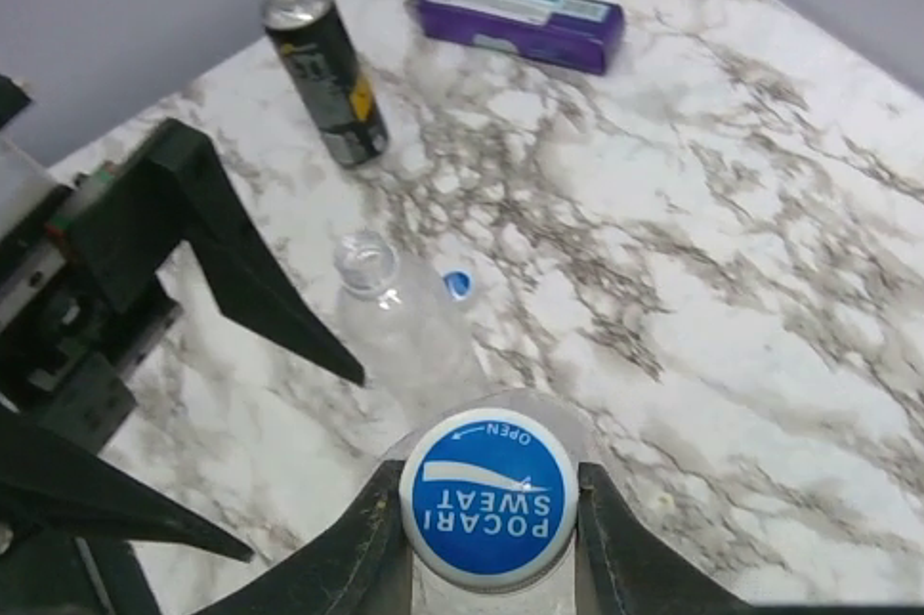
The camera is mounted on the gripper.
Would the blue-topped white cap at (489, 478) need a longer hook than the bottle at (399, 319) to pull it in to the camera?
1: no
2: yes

1

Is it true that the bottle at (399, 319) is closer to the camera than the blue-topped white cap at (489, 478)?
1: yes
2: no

2

